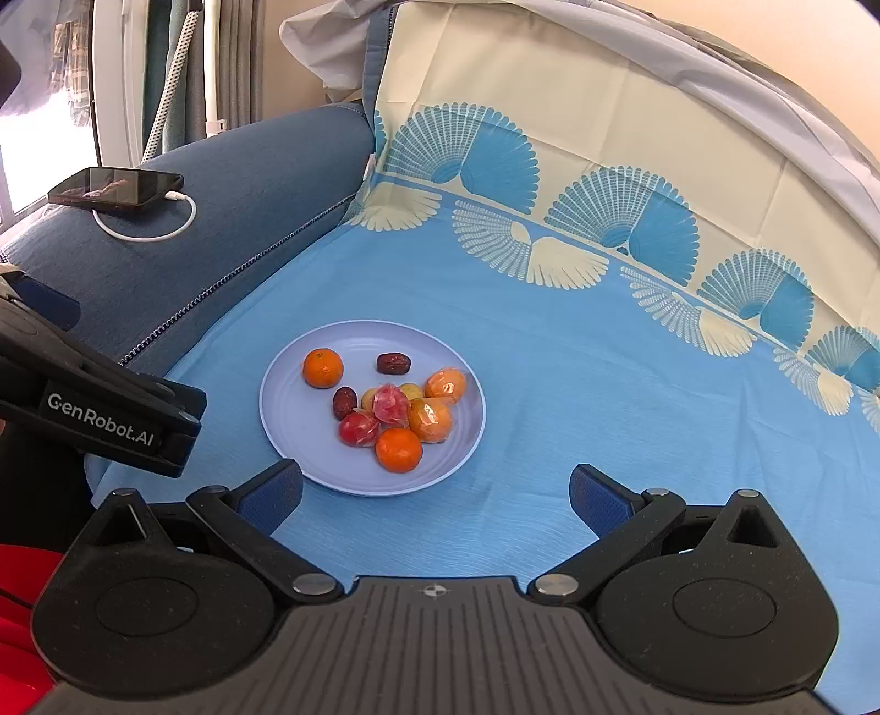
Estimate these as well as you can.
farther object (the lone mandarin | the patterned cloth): The patterned cloth.
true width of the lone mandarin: 1.6 in.
